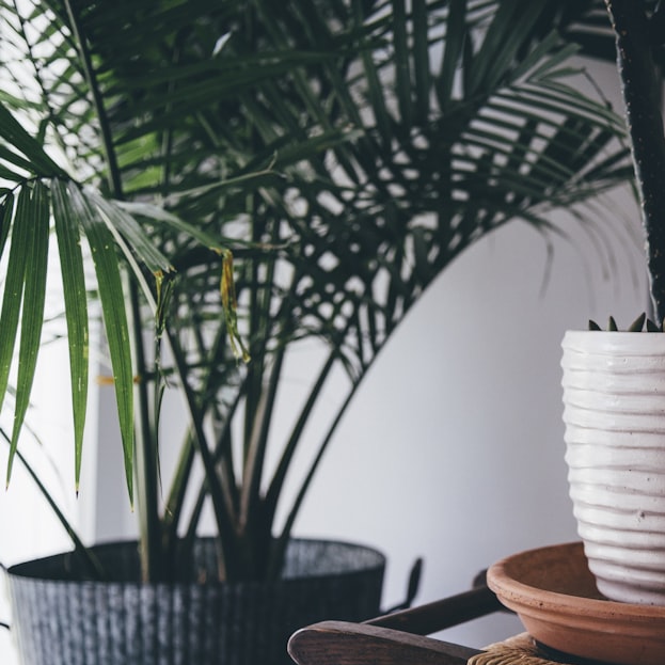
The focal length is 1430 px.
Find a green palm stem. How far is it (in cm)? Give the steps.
Location: (210, 464)
Opposite edges: (168, 328), (236, 563)
Size in pixels = sqrt((236 - 168)^2 + (563 - 328)^2) = 245 px
True size ≈ 25.5 cm
Distance = focal length * true size / size in pixels = 1430 * 25.5 / 245 = 148.8 cm
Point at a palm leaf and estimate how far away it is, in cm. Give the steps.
Location: (73, 313)
Opposite edges: (62, 183), (77, 486)
Size in pixels = sqrt((77 - 62)^2 + (486 - 183)^2) = 303 px
True size ≈ 20.8 cm
Distance = focal length * true size / size in pixels = 1430 * 20.8 / 303 = 98.2 cm
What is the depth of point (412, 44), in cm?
147.6
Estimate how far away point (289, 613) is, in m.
1.42
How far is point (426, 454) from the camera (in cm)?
202.6
